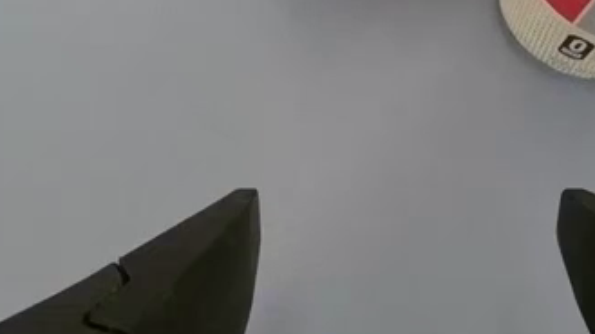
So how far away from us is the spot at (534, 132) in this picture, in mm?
The depth is 180 mm.

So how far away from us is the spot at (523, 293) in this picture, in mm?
The depth is 169 mm.

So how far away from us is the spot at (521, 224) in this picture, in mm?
The depth is 173 mm.

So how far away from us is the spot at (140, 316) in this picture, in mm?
The depth is 65 mm.

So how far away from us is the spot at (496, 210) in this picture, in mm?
The depth is 175 mm.

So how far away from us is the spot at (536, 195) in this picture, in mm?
The depth is 175 mm.

